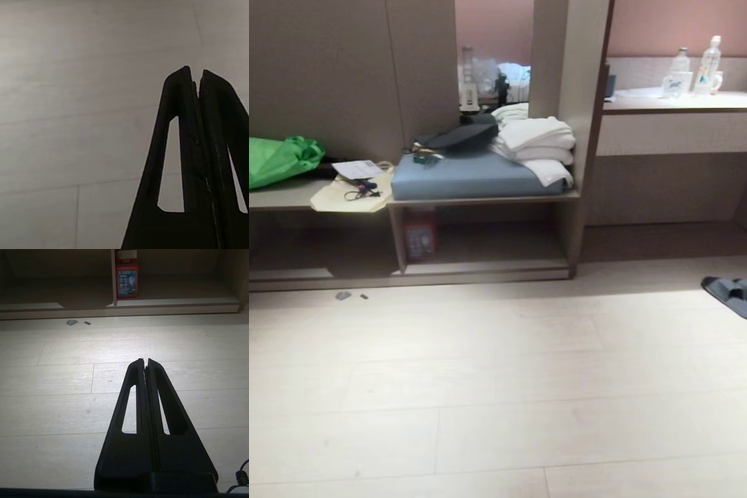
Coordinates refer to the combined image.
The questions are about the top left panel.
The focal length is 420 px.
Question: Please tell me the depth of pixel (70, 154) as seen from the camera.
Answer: 3.1 feet

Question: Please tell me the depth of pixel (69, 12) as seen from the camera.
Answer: 4.2 feet

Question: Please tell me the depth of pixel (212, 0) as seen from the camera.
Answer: 4.0 feet

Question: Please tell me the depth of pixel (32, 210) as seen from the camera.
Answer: 2.8 feet

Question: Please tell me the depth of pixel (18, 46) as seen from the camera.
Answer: 4.0 feet

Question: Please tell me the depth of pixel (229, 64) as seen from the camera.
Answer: 3.4 feet

